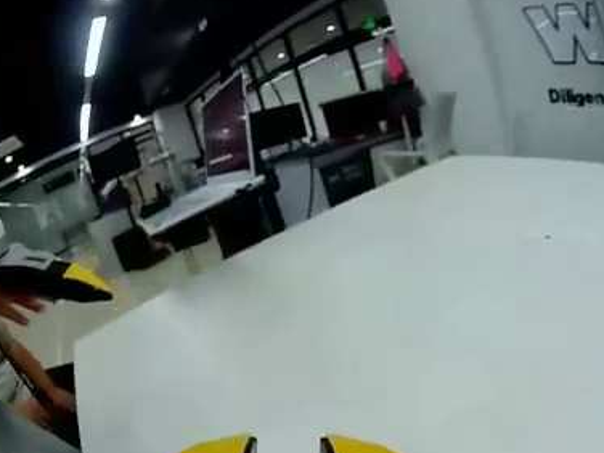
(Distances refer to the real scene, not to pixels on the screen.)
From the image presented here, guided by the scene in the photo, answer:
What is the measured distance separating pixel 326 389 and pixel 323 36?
429.4 cm

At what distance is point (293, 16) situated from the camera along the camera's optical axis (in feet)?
11.683

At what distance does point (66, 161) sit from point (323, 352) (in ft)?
19.344

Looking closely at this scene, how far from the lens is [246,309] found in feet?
1.383

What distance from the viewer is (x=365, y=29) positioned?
3.346m

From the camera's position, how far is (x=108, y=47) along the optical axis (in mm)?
2938

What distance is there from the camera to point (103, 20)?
2229mm

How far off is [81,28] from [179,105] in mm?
2802

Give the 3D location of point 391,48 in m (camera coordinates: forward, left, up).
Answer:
(2.189, -0.652, 1.315)

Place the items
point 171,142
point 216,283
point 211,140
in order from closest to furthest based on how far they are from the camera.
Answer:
point 216,283 → point 211,140 → point 171,142

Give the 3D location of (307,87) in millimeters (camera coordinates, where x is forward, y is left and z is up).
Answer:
(4233, -86, 1846)

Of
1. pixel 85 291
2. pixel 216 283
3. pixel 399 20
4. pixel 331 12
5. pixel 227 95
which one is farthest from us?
pixel 331 12

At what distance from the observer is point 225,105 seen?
0.766 meters

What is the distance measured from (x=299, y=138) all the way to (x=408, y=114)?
3.424 ft

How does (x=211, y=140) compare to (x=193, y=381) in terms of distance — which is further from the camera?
(x=211, y=140)

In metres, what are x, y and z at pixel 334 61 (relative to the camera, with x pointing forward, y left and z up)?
(3.800, -0.411, 2.025)

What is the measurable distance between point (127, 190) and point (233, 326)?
4126 mm

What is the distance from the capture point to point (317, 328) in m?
0.343

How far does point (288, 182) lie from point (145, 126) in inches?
155.98

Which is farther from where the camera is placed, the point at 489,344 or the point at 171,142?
the point at 171,142

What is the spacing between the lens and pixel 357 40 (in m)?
3.480

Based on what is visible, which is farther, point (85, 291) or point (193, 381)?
point (193, 381)

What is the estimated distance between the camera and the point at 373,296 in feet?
1.228
